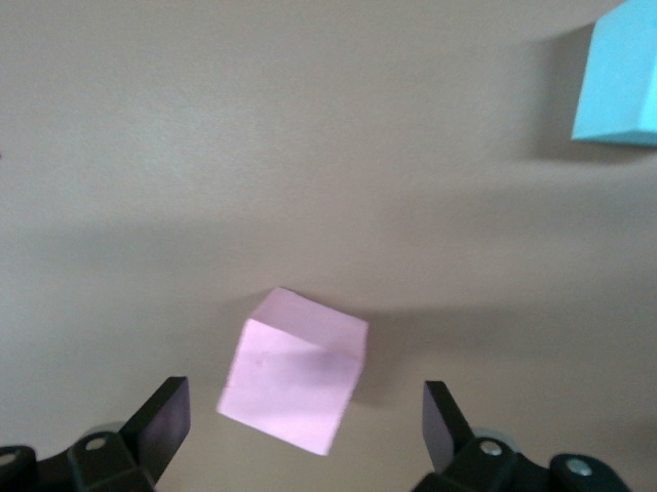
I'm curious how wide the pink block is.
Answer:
Somewhere near 6.3 cm.
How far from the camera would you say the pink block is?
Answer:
That's 20.4 cm.
